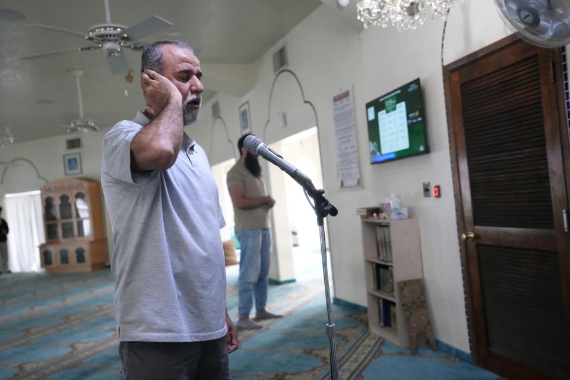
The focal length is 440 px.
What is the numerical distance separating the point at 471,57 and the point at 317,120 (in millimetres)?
2198

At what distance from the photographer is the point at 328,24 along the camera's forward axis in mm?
4211

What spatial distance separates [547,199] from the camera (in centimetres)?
210

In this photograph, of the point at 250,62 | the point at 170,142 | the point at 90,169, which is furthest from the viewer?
the point at 90,169

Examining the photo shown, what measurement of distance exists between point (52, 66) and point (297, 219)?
6.96 meters

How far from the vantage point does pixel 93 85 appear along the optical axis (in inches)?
254

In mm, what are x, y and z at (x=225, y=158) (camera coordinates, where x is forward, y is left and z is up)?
(7348, 988, 526)

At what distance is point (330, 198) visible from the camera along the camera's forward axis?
4.55 m

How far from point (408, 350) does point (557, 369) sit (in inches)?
41.0

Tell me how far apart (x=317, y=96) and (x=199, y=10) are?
1399mm

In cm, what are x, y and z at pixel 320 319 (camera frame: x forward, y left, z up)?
(401, -32, -117)

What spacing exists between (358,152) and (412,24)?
5.22 ft

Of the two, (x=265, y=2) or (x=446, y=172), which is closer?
(x=446, y=172)

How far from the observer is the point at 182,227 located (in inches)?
43.7

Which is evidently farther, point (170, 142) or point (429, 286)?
point (429, 286)

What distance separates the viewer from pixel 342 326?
3707 millimetres

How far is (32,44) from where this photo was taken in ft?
15.1

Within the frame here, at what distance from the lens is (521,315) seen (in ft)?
7.65

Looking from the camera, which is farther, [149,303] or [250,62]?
[250,62]

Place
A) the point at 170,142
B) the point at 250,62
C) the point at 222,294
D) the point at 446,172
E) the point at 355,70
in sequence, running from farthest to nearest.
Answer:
the point at 250,62
the point at 355,70
the point at 446,172
the point at 222,294
the point at 170,142

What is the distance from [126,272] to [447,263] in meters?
2.35

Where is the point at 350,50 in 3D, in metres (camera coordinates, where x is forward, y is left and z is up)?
(3.91, -0.58, 1.23)

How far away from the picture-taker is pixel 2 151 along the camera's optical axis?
10430mm
